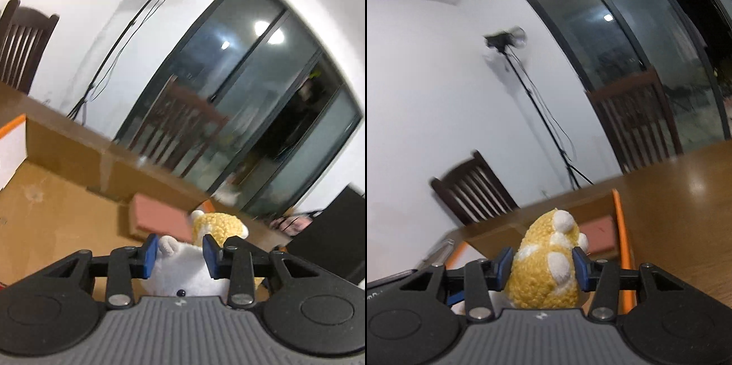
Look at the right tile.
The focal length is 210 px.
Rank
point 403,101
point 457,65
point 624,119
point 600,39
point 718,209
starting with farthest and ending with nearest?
point 600,39, point 457,65, point 624,119, point 403,101, point 718,209

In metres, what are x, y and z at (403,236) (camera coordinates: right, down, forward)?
(-0.576, 0.202, 0.659)

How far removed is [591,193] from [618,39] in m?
1.663

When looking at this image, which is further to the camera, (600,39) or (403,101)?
(600,39)

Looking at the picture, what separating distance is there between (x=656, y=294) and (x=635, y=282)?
26mm

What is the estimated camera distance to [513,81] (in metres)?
1.726

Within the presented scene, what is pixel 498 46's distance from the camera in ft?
4.506

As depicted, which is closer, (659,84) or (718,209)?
(718,209)

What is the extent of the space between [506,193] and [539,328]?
3.916 feet

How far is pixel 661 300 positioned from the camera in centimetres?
5.5

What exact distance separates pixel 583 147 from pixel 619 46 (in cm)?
99.9

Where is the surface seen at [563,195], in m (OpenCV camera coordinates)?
(0.037, 0.036, 0.561)

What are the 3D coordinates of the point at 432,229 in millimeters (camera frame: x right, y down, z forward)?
(-510, 194, 791)

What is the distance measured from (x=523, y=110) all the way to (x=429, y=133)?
1.057 metres

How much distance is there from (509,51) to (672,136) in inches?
55.84

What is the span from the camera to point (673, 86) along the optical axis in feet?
4.869

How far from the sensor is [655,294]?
5.9 cm

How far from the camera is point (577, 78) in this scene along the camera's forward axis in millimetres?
1608

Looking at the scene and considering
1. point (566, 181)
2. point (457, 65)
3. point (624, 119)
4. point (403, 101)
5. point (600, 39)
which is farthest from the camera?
point (566, 181)

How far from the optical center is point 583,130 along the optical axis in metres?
1.780

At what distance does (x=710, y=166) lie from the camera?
328mm

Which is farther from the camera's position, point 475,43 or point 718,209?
point 475,43

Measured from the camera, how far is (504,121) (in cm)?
157.9
